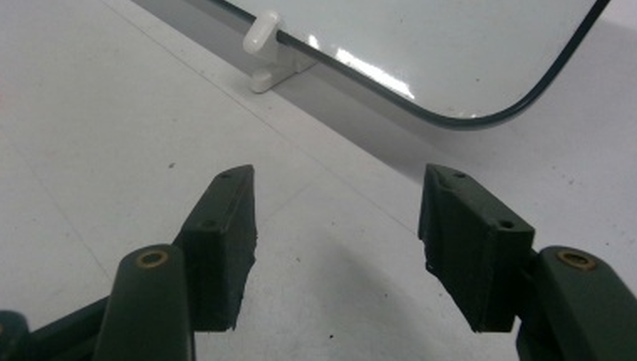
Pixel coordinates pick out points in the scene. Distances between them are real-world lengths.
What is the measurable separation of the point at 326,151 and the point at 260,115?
40 mm

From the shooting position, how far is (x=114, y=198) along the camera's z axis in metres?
0.15

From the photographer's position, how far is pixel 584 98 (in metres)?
0.20

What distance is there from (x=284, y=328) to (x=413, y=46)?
0.12 m

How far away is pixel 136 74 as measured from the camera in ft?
0.64

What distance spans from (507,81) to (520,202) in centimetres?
5.4

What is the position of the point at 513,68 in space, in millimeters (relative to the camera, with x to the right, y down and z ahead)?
(70, -40, 132)

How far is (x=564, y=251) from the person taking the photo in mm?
69

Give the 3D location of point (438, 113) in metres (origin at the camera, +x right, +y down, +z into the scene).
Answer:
(0.046, -0.026, 0.142)

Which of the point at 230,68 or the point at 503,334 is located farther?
the point at 230,68

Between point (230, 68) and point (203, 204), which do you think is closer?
point (203, 204)

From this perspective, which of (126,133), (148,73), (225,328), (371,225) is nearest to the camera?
(225,328)

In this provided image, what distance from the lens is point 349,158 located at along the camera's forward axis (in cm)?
16.7

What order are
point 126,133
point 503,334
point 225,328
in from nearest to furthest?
point 225,328, point 503,334, point 126,133

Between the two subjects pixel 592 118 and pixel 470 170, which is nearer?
pixel 470 170

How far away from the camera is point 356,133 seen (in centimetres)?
17.7

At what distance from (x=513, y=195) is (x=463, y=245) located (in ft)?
0.31

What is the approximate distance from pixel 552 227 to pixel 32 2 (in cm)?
33.3

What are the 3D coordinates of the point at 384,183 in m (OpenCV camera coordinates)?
(0.029, 0.001, 0.160)

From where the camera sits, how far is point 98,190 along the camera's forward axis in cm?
15.1

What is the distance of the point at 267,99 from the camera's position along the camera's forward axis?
7.42 inches

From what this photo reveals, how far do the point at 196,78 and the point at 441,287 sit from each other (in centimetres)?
16.0

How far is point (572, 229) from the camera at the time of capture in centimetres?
15.0
